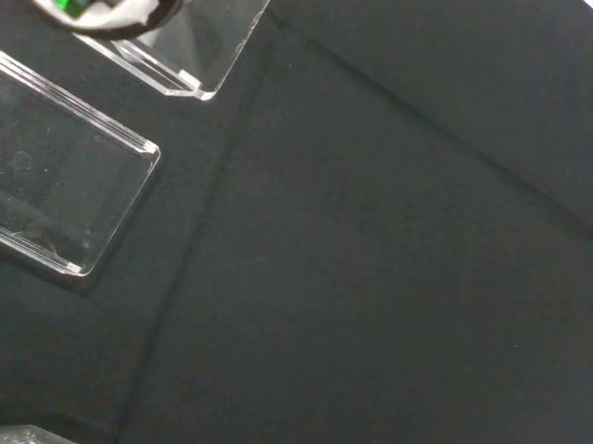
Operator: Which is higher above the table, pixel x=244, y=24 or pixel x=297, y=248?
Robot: pixel x=244, y=24
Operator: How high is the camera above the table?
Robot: 0.326 meters
